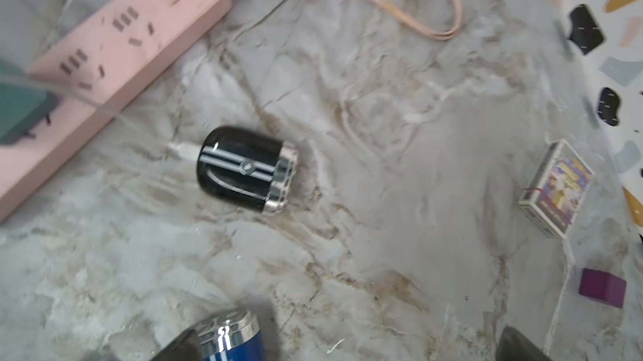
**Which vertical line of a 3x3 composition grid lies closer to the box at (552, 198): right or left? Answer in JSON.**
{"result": "right"}

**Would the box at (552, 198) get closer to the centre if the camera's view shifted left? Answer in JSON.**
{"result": "no"}

